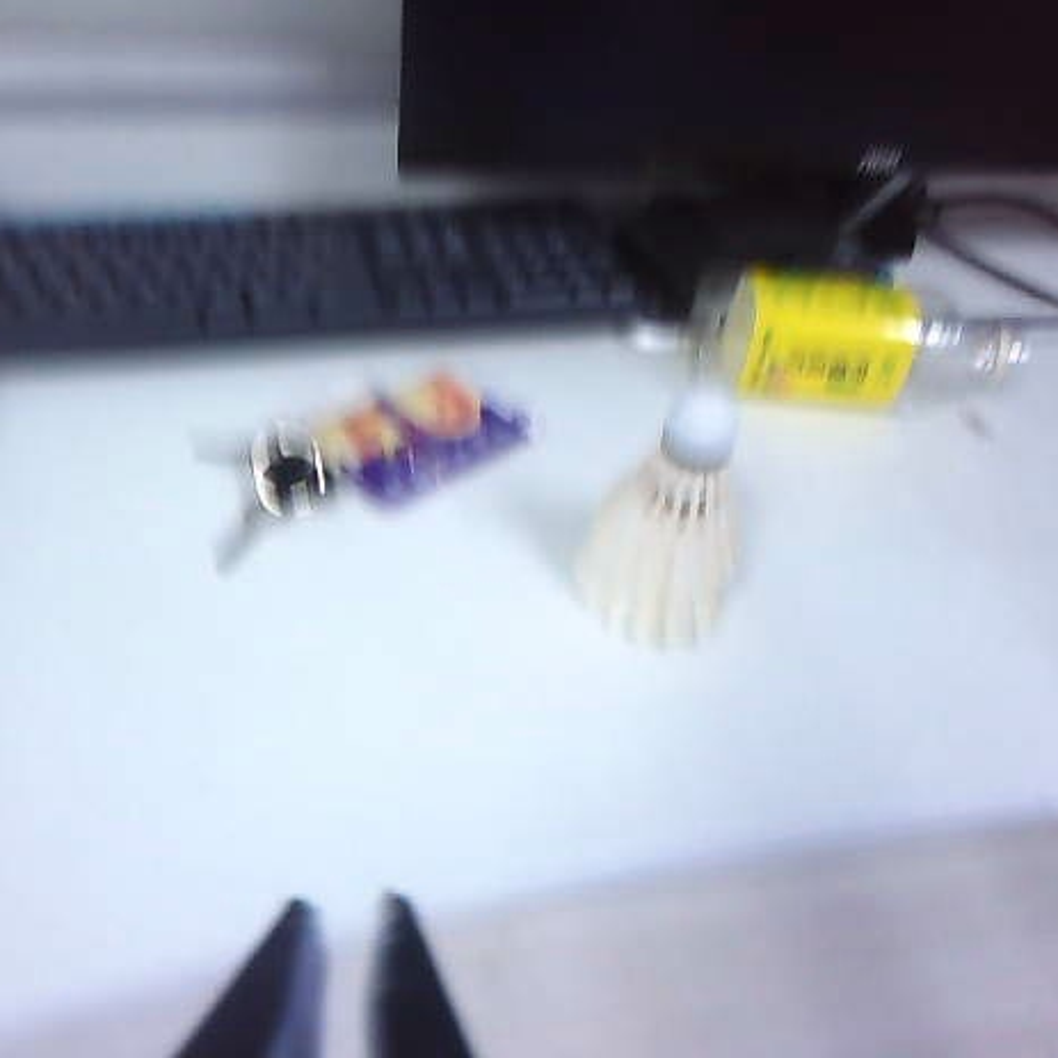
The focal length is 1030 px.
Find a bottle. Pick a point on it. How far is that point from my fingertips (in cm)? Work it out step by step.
Where the fingertips would meet: at (354, 928), depth ≈ 9.5 cm
Bottle: at (851, 339), depth ≈ 52.6 cm
Forward = object depth − fingertip depth = 52.6 − 9.5 = 43.1 cm
Right of the fingertips ≈ 20.9 cm
Down from the fingertips ≈ -12.5 cm
Total distance = √(forward² + right² + down²) = √(43.1² + 20.9² + (-12.5)²) = 49.5 cm
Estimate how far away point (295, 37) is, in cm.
59.4
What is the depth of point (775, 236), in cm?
62.5
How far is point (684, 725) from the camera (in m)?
0.401
